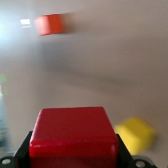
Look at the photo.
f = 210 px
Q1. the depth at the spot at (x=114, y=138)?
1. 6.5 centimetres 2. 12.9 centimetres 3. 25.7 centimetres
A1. 2

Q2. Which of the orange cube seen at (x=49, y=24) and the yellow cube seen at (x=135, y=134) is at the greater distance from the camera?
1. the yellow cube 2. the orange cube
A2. 2

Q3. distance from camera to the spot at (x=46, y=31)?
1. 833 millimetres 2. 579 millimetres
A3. 2

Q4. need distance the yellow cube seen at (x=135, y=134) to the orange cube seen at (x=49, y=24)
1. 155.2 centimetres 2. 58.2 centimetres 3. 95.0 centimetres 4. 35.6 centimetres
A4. 4

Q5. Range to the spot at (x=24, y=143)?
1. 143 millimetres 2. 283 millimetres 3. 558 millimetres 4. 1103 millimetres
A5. 1

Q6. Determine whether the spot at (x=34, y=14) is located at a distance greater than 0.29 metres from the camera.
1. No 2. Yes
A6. 2

